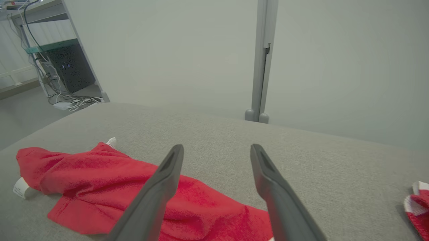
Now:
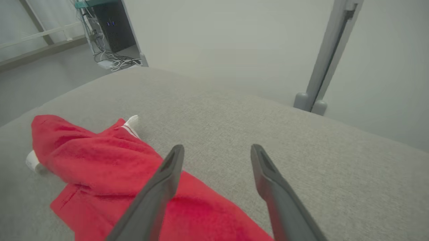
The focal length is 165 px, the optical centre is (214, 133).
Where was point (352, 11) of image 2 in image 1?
[268, 48]
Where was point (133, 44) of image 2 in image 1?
[91, 83]
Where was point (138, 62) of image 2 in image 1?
[99, 100]
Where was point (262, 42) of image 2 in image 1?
[211, 74]
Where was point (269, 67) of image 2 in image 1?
[220, 92]
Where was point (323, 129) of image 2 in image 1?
[257, 129]
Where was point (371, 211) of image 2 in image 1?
[287, 171]
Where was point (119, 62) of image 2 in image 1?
[77, 102]
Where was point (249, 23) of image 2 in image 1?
[198, 61]
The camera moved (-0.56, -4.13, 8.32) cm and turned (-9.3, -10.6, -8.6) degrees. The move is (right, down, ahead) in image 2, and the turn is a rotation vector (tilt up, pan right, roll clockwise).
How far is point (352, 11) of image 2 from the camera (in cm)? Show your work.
In image 1: (268, 48)
Lens distortion: too large to triangulate
Depth ≈ 37.7 cm
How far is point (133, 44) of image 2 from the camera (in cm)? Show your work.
In image 1: (91, 83)
Lens distortion: small
Corrected for the turn = (91, 83) rotated by (9.3, 10.6, 8.6) degrees = (137, 44)
Disparity in x = 137 - 133 = 4 px, too small to triangulate
Depth ≈ 206.7 cm
